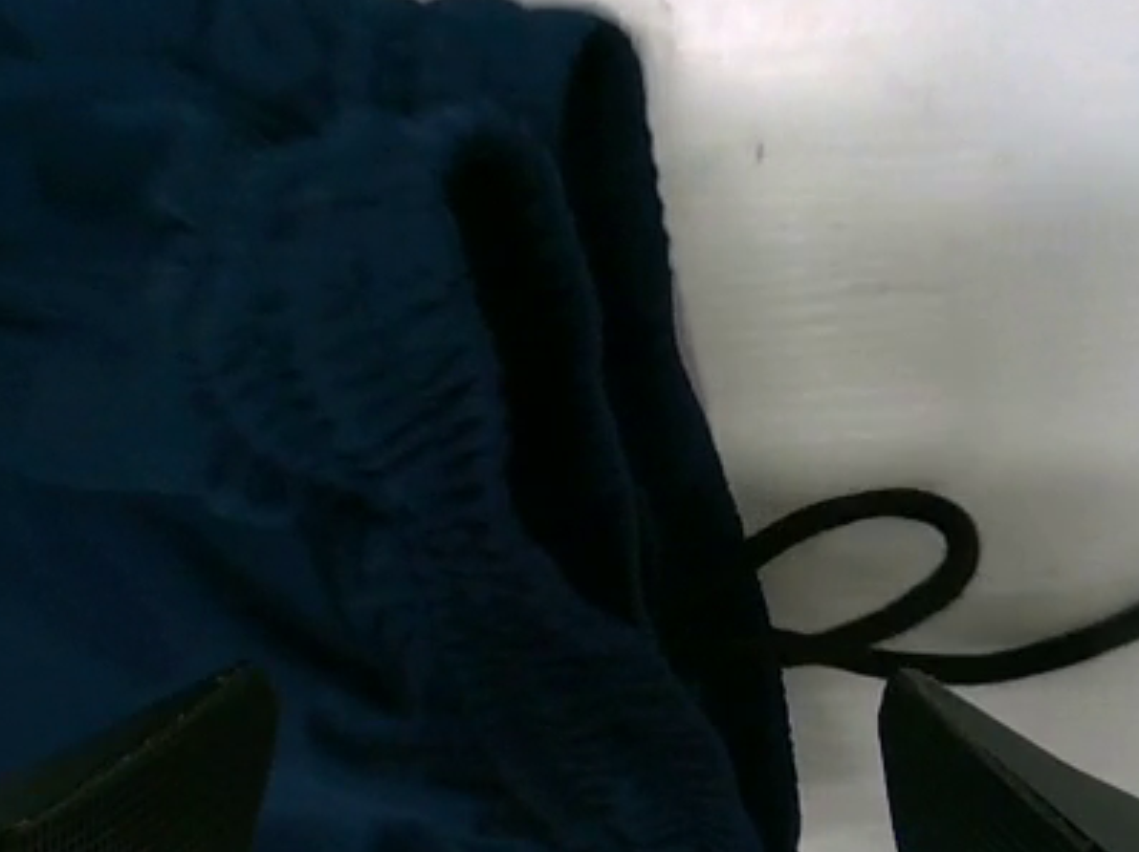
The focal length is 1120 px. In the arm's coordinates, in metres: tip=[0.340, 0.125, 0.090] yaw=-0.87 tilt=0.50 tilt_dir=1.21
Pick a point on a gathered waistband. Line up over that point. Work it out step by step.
Gathered waistband: pixel (535, 629)
Going straight down, the gripper lands at: (684, 505)
Error right in the image ≈ -0.019 m
Error up in the image ≈ -0.013 m
Image right, in the arm's axes = (cos(yaw), sin(yaw)) = (cos(-0.87), sin(-0.87)) = (0.645, -0.764)
Image up, in the arm's axes = (-sin(yaw), cos(yaw)) = (0.764, 0.645)
Move = error right × image right + error up × image up = -0.019 × (0.645, -0.764) + (-0.013) × (0.764, 0.645) = (-0.022, 0.006) m
Target = tip + move = (0.340, 0.125) + (-0.022, 0.006) = (0.318, 0.131) m
Distance to move = √((-0.022)² + 0.006²) = 0.023 m
Already lined up (within 0.02 m)? 0.023 ≥ 0.02, so no
